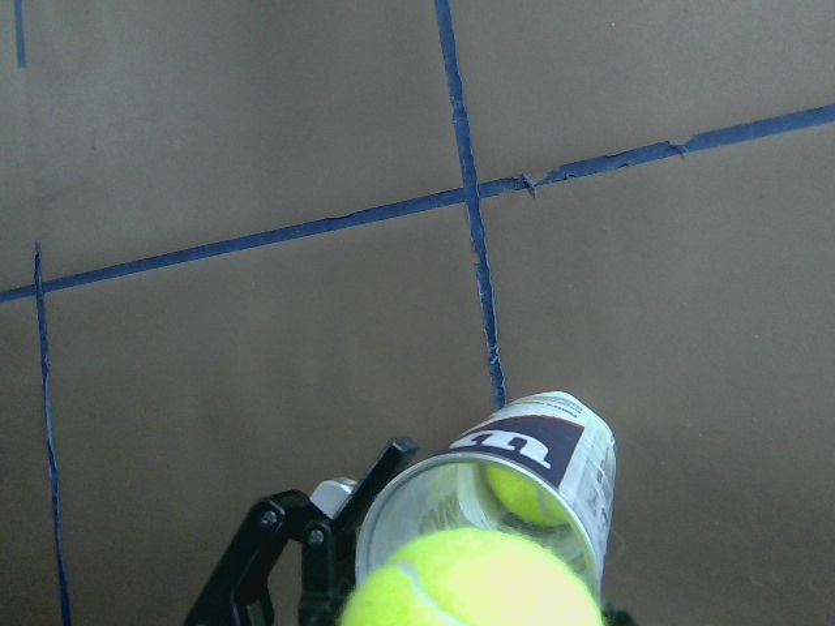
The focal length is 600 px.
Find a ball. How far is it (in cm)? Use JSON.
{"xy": [462, 577], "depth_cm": 13.5}
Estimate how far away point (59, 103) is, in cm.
53.0
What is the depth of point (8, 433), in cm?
54.0
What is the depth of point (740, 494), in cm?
34.7
